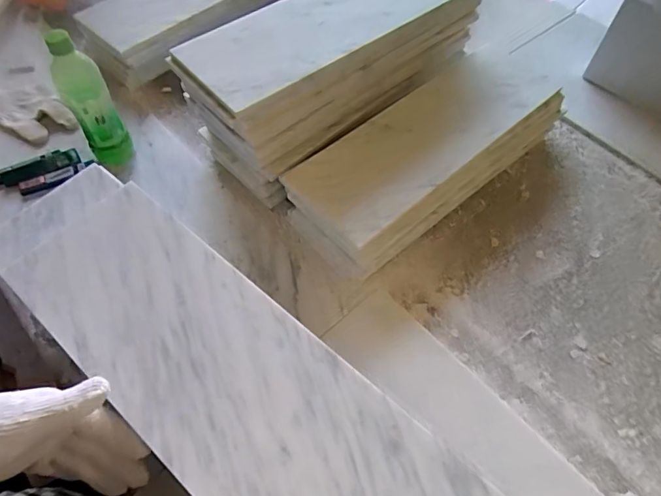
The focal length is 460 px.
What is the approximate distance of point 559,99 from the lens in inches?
29.21

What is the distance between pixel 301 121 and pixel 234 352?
33.8cm

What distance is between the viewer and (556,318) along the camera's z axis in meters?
0.62

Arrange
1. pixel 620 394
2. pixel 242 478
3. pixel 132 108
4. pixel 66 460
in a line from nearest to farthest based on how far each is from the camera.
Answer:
pixel 242 478
pixel 66 460
pixel 620 394
pixel 132 108

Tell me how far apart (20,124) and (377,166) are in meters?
0.62

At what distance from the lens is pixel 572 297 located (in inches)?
25.14

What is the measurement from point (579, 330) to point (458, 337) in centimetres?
16.5

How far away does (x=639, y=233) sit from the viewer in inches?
27.34

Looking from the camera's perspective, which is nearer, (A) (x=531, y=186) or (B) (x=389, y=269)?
(B) (x=389, y=269)

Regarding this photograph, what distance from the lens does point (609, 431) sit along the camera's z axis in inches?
21.50

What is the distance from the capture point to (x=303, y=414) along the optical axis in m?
0.36

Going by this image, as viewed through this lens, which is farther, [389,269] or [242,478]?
[389,269]

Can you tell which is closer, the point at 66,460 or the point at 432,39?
the point at 66,460

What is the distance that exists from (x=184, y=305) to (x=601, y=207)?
643 mm

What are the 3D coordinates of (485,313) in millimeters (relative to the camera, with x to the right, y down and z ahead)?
(211, 89, 625)

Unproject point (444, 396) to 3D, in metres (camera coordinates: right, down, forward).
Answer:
(0.137, 0.178, 0.551)

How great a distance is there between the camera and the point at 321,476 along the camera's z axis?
34.3 cm

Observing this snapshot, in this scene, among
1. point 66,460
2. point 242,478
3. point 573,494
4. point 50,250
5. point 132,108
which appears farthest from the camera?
point 132,108

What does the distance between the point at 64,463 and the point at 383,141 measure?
52.2cm

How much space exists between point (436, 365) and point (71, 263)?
42.1cm

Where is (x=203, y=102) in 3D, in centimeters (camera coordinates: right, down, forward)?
(-16.3, -18.7, 59.0)

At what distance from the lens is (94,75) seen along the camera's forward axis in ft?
2.13

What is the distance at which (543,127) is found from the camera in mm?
723
